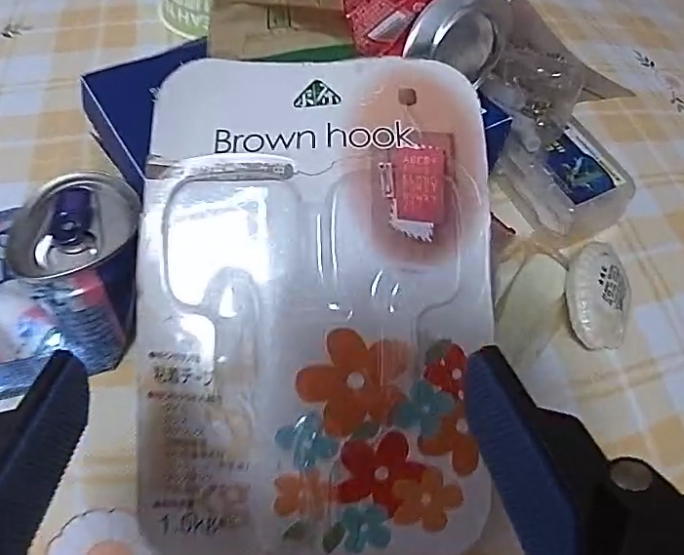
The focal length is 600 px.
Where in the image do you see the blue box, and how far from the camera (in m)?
(131,108), 0.220 m

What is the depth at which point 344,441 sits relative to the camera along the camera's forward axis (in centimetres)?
17.9

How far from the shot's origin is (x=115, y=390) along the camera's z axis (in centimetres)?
19.9

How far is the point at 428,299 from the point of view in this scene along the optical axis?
18.3 cm

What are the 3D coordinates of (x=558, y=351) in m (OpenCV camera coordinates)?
(0.090, 0.032, 0.237)

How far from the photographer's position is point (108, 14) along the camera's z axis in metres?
0.329

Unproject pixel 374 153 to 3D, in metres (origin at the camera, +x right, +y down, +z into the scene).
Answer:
(0.010, -0.039, 0.188)

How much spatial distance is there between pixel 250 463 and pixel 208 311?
0.160 ft

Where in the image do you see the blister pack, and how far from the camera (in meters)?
(321,298), 0.180 meters

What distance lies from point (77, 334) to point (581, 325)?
0.191 m

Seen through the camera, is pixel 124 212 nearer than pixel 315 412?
No

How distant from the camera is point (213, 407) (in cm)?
17.6

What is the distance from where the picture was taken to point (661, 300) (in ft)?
0.855

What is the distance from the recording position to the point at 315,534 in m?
0.178

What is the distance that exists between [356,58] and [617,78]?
252 mm

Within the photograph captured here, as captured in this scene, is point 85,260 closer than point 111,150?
Yes

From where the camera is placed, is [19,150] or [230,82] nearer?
[230,82]

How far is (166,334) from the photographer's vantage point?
0.575ft

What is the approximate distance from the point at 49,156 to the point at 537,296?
0.229 metres
